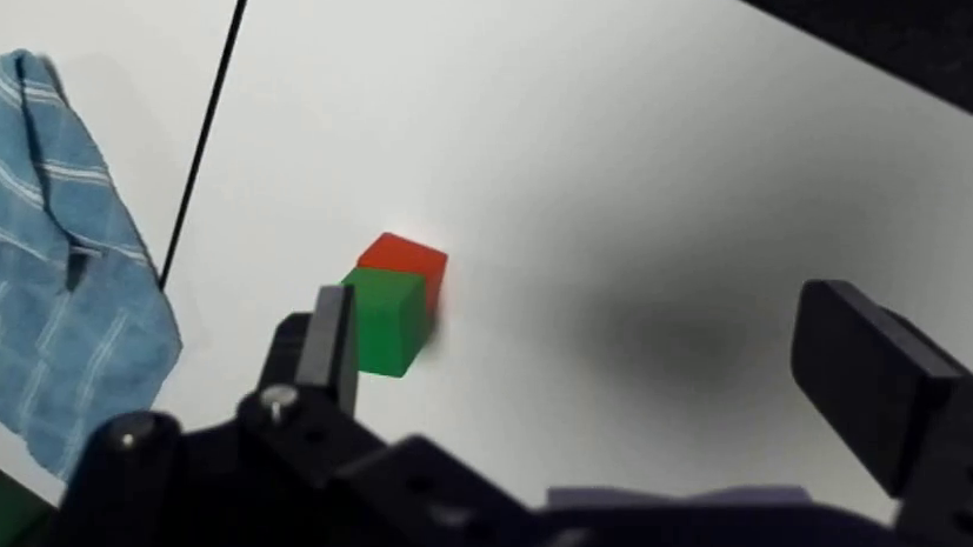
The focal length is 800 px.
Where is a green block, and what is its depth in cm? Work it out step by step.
Pixel: (392, 325)
Opposite edges: (383, 271), (392, 375)
Span in pixels = √((392 − 383)² + (375 − 271)²) = 104 px
Physical span ≈ 6.5 cm
Depth = focal length × physical span / span in pixels = 800 × 6.5 / 104 = 50.0 cm
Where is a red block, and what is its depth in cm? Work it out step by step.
Pixel: (392, 254)
Opposite edges: (375, 241), (441, 287)
Span in pixels = √((441 − 375)² + (287 − 241)²) = 80 px
Physical span ≈ 5.5 cm
Depth = focal length × physical span / span in pixels = 800 × 5.5 / 80 = 55.0 cm
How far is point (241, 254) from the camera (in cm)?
63.5
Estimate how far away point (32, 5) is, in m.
0.615
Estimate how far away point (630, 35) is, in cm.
47.1
